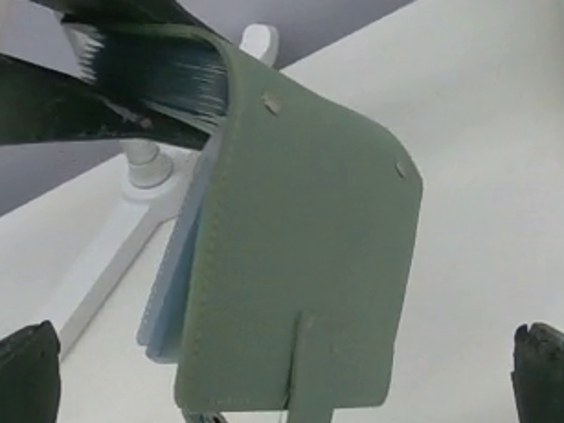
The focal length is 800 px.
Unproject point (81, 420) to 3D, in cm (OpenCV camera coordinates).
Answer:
(-13.2, 13.8, 51.9)

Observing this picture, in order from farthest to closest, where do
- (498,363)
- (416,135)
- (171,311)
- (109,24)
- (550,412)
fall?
(416,135) → (498,363) → (109,24) → (171,311) → (550,412)

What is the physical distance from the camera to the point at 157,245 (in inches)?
23.84

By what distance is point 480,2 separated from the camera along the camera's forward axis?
2.304 ft

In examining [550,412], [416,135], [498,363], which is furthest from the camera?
[416,135]

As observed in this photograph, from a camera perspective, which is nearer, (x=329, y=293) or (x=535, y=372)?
(x=535, y=372)

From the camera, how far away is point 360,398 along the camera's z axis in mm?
250

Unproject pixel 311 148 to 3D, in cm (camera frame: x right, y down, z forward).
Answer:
(0.8, -1.7, 21.6)

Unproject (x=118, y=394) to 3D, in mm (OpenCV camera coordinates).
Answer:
(-109, 122, 525)

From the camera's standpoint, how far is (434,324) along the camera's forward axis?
0.501 metres

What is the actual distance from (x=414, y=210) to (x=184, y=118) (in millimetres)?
86

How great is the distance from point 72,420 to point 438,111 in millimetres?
355

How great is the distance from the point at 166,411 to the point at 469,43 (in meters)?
0.391

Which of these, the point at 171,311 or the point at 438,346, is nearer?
the point at 171,311

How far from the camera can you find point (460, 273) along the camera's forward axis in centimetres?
52.1

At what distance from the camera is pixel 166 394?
51.6cm

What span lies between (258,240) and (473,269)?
1.133 ft

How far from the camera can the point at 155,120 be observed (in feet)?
0.745

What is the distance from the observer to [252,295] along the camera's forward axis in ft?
0.671

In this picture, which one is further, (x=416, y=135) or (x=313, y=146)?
(x=416, y=135)

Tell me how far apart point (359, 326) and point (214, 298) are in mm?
67

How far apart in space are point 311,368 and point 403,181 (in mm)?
71

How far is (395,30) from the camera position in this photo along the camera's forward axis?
0.707m
